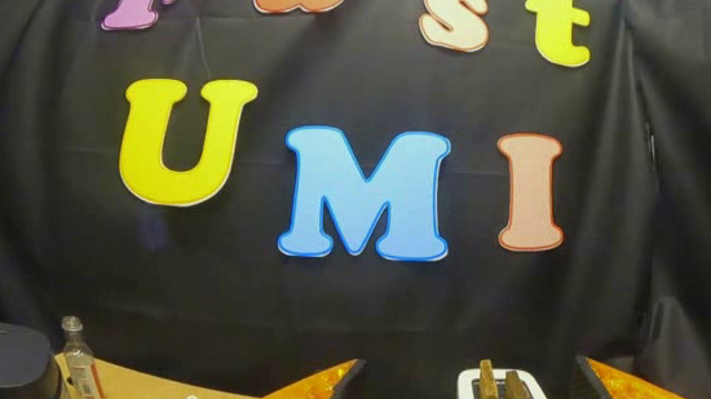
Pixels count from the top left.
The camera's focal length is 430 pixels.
Tell me the distance between the camera and the point at column 151, row 329. Give it in m.
0.861 m
Determine whether the point at column 551, row 226 is positioned at a distance of less than 0.4 m from the camera.
No
Not the pixel distance, the real one: how far is the point at column 394, row 371 from the point at column 166, row 209 in m?
0.667 m
Can you tell how far the point at column 464, row 9 is from the camera in m?
1.058 m
How far apart, point to point, are the point at column 464, row 9 and the point at column 164, row 231 in m?
1.036 m
What's the 3D distance the point at column 428, row 226 to the point at column 151, row 329 in m?
0.729 m
Can you tell how far the point at column 164, row 231 is from the camera in m?
0.894 m
